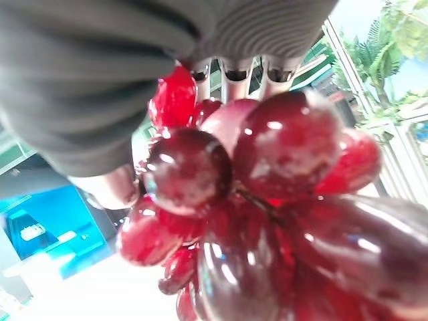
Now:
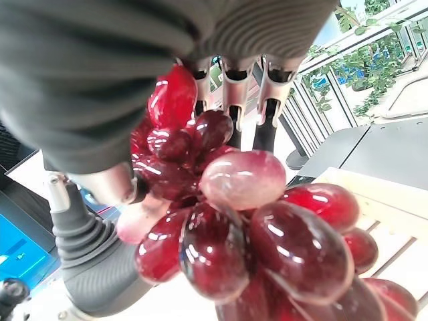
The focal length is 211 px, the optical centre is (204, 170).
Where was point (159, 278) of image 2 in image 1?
moved
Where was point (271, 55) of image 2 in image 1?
on the gripper
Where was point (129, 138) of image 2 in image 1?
on the gripper
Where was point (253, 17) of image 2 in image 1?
on the gripper
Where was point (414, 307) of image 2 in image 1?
out of view
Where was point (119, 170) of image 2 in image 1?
on the gripper
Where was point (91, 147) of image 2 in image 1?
on the gripper
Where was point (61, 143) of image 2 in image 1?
on the gripper
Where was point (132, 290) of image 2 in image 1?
out of view
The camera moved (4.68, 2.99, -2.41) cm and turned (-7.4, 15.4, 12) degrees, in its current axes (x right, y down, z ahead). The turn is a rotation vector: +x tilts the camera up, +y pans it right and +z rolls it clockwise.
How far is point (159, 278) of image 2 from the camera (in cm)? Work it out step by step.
In image 1: it moved, so can't triangulate
Depth by eye ≈ 8.8 cm
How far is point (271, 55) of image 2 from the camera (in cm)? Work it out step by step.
In image 1: it moves with the camera, so can't triangulate
Depth by eye ≈ 9.5 cm
